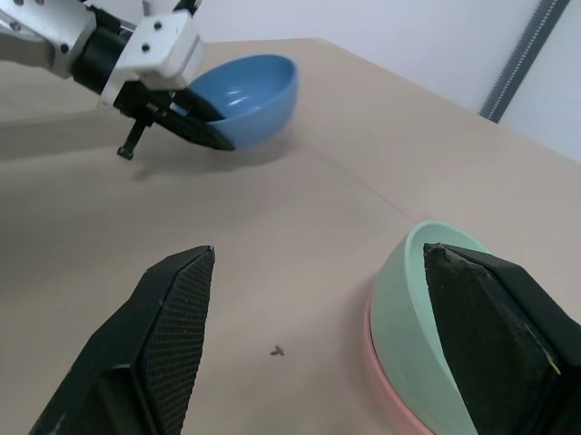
Input: the camera and pixel <537, 53> less than 0.53 metres apart?
Output: No
Input: Camera distance of pixel <510, 306>?
Output: About 0.065 metres
Input: From this vantage point, how far off is pixel <131, 72>?
Output: About 0.253 metres
Input: What's the straight distance from pixel <368, 229> over to pixel <131, 72>?
Output: About 0.238 metres
Input: depth from camera for the blue bowl seen at <250, 95>
Output: About 0.414 metres
Input: how much behind pixel <398, 374> is pixel <368, 229>
Output: About 0.155 metres
Input: Pixel <225, 92> or pixel <150, 173>: which one is nearer the camera?
Output: Pixel <150, 173>
